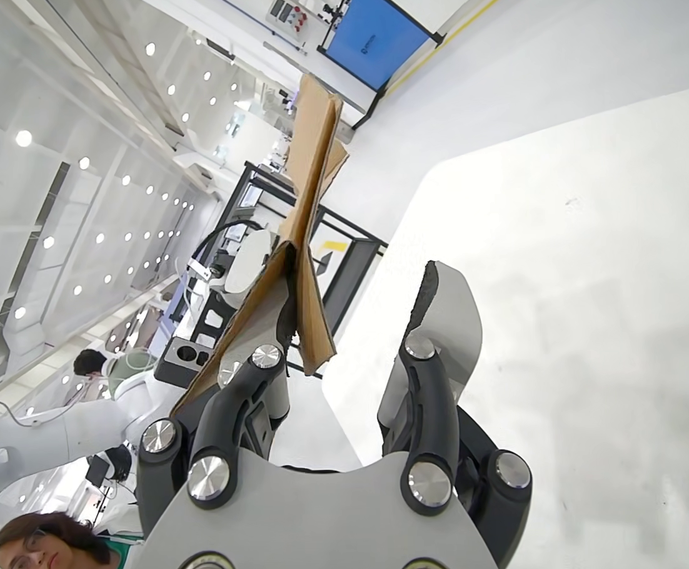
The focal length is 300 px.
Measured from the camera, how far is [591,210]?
345 millimetres

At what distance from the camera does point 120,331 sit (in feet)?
17.64

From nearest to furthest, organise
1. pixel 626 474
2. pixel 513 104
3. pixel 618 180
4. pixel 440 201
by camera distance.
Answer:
pixel 626 474 < pixel 618 180 < pixel 440 201 < pixel 513 104

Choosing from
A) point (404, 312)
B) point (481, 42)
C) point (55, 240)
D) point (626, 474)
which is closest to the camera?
point (626, 474)

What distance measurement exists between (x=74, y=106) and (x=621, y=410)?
528.0cm

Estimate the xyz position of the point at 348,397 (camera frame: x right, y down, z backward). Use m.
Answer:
(-0.005, 0.237, -0.613)

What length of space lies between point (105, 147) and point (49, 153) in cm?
91.6

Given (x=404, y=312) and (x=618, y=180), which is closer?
(x=618, y=180)

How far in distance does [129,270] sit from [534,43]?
6.72 meters

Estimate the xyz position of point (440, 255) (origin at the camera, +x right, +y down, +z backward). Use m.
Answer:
(0.162, -0.045, -0.555)

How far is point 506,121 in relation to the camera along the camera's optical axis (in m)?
1.63

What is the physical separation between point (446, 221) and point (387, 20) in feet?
11.86

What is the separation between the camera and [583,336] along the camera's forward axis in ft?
0.98

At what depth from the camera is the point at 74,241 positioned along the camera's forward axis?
4.20 meters

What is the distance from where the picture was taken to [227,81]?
5.50 meters

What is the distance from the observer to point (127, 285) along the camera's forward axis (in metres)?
5.56

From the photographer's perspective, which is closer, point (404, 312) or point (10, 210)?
point (404, 312)

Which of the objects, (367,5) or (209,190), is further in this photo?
(209,190)

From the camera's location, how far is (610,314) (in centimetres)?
28.6

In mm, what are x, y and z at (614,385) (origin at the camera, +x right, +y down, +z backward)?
(231, 88, -259)

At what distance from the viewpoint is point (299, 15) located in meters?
3.33

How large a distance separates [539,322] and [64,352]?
662.3 centimetres

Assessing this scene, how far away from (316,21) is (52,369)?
6.31m
